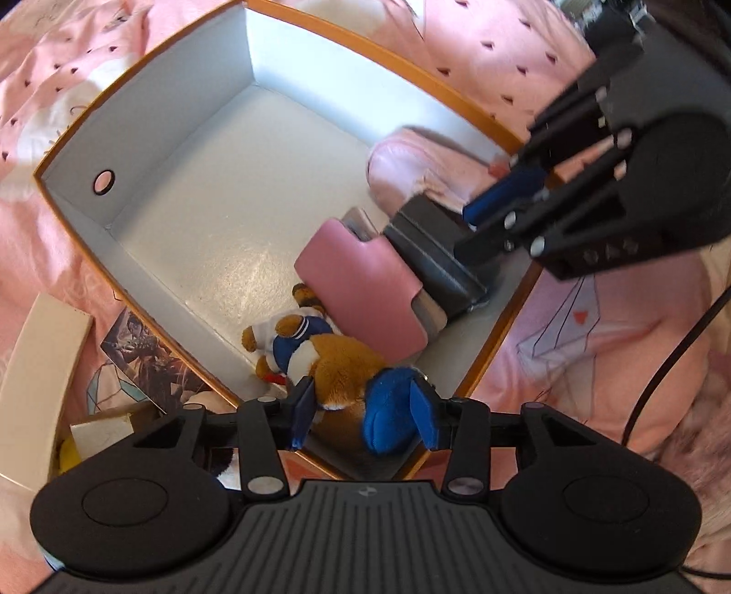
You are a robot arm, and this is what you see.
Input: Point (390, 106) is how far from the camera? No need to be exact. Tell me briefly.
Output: Point (390, 106) appears at a camera distance of 232 millimeters.
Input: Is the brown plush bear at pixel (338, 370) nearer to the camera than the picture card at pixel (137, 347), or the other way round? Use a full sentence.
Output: Looking at the picture card at pixel (137, 347) and the brown plush bear at pixel (338, 370), the camera sits closer to the brown plush bear.
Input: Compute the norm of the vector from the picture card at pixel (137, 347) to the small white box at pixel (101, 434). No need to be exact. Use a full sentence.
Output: The 3D distance between the picture card at pixel (137, 347) and the small white box at pixel (101, 434) comes to 74 millimeters.
